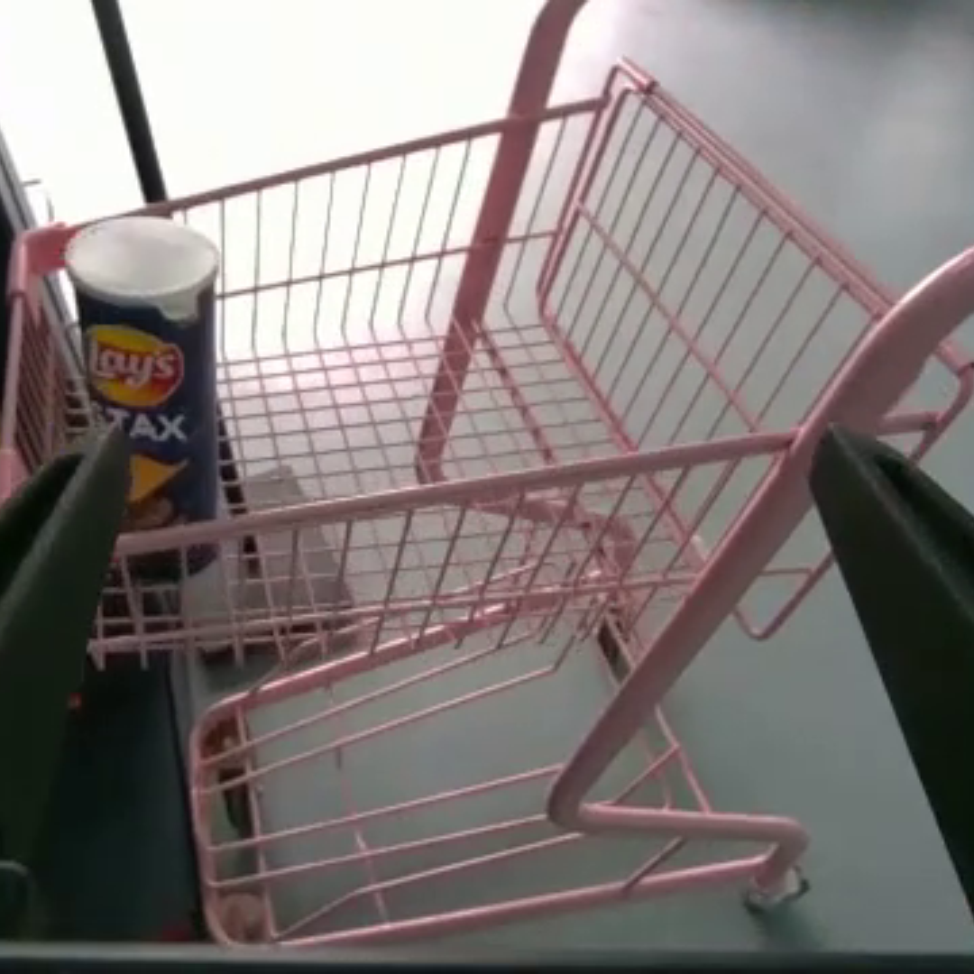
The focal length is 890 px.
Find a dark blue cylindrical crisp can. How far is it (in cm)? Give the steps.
Location: (139, 261)
Endpoints: (88, 381), (216, 360)
Size in the image = sqrt((216 - 88)^2 + (381 - 360)^2) = 130 px
Real size ≈ 6.2 cm
Depth = focal length * real size / size in the image = 890 * 6.2 / 130 = 42.4 cm
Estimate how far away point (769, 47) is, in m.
2.65
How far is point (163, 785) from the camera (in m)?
0.95
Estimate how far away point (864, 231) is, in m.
2.06
